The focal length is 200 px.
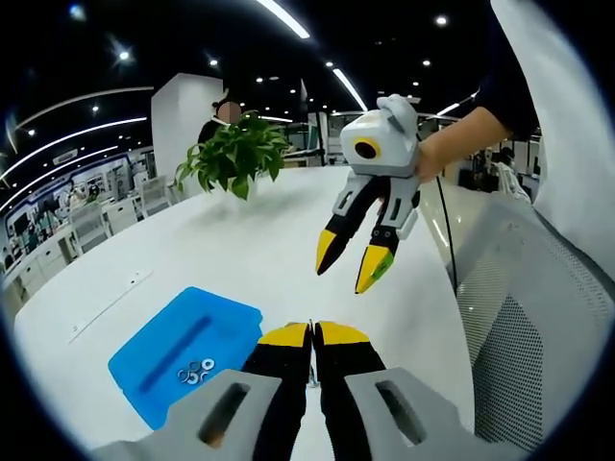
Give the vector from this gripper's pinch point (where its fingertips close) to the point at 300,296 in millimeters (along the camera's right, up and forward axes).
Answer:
(-20, -36, 168)

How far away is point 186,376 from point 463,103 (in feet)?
22.108

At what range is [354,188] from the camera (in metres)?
0.233

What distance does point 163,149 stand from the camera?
2524 millimetres

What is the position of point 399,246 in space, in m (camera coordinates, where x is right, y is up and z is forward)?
(0.180, -0.031, 0.390)

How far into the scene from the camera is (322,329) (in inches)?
3.89

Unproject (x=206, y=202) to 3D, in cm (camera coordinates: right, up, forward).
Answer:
(-52.0, 14.3, 89.6)

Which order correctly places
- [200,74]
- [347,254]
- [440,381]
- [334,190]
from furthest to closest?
[200,74]
[334,190]
[347,254]
[440,381]

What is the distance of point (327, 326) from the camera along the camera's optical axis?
0.102 metres

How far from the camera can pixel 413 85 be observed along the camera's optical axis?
11.704 ft

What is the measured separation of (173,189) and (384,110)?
304.4 centimetres

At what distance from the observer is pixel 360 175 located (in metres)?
0.235

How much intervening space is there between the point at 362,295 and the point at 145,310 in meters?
0.360

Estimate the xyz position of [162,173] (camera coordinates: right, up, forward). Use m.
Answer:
(-2.573, 1.002, 2.708)

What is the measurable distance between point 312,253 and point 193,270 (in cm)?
24.7

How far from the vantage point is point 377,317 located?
23.3 cm

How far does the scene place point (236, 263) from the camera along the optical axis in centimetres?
37.6

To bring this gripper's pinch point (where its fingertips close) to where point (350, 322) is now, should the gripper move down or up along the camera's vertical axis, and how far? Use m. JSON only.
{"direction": "down", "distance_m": 0.055}

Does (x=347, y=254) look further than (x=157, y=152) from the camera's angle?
No

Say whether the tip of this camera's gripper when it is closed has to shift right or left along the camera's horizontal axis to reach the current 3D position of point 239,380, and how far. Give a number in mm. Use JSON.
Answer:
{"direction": "left", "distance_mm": 27}

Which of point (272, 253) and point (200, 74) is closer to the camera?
point (272, 253)

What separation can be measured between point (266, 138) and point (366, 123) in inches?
19.28

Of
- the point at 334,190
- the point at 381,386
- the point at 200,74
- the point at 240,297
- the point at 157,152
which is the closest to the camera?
the point at 381,386

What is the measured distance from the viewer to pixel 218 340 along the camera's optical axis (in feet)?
0.674

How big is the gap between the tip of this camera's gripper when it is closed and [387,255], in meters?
0.098

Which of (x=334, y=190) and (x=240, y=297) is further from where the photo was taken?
(x=334, y=190)

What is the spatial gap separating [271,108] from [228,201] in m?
4.881
